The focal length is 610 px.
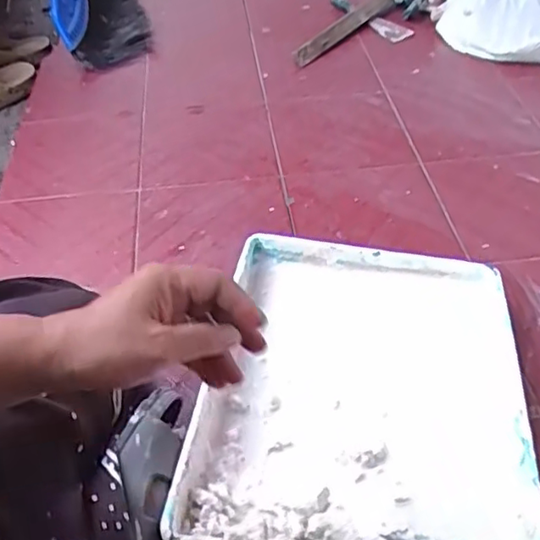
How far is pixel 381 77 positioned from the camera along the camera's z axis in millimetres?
1063

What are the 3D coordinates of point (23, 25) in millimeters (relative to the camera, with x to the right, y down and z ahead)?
(-496, -492, 1191)

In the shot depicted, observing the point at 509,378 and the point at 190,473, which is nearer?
the point at 190,473

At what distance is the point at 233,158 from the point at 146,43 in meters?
0.385

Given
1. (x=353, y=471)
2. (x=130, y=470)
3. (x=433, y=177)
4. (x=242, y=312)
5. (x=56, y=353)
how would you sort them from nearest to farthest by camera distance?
(x=56, y=353), (x=242, y=312), (x=130, y=470), (x=353, y=471), (x=433, y=177)

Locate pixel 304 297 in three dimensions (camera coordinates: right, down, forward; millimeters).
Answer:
(38, 31, 680)

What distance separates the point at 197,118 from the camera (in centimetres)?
95.3

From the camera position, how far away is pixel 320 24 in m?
1.316

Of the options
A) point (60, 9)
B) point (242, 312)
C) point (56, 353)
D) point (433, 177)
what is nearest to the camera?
point (56, 353)

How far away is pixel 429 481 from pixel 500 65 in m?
0.805

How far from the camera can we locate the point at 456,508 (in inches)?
20.08

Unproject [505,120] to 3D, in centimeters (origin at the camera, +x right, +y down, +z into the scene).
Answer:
(35.7, -22.7, 93.2)

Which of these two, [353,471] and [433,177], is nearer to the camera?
[353,471]

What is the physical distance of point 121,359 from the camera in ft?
1.153

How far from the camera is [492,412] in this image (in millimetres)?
553

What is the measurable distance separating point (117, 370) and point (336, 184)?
545 millimetres

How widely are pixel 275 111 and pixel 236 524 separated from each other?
66.0 cm

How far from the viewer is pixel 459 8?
1.062m

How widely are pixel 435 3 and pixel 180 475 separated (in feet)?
3.360

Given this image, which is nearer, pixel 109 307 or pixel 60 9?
pixel 109 307

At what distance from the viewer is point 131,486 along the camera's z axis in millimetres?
472

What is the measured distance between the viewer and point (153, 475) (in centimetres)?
47.9

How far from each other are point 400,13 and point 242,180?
1.929ft
